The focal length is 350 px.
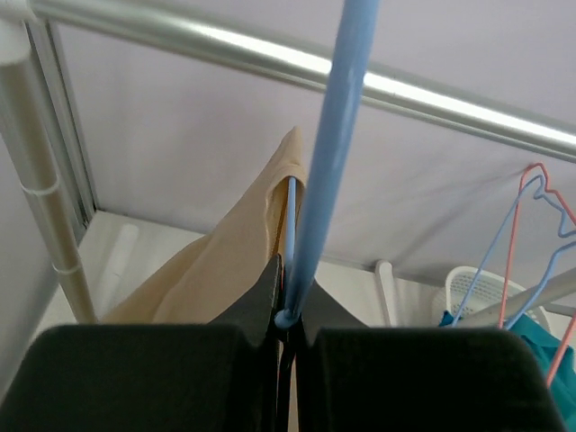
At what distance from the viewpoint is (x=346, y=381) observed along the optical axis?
0.031 meters

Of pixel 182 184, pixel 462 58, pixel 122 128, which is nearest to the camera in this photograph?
pixel 462 58

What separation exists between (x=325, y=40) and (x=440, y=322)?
1.652 feet

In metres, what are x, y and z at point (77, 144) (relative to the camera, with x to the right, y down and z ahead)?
(-0.305, -0.106, 0.499)

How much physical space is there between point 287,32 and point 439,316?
22.09 inches

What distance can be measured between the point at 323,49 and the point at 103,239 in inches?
22.54

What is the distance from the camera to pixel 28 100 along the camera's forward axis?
0.170m

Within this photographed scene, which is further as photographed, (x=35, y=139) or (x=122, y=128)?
(x=122, y=128)

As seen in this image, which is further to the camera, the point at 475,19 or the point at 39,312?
the point at 39,312

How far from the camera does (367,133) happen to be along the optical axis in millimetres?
460

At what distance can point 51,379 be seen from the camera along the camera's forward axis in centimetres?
3.1

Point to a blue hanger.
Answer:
(324,162)

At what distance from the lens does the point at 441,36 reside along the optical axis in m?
0.352

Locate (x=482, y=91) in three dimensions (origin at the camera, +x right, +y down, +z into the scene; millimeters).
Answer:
(220, -146, 399)

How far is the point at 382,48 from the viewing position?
366 mm

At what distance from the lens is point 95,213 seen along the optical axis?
0.625m

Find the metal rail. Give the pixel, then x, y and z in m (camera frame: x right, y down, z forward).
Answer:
[405, 90], at (0.055, -0.061, 0.167)

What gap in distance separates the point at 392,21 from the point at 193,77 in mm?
228

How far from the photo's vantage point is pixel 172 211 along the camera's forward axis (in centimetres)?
63.4
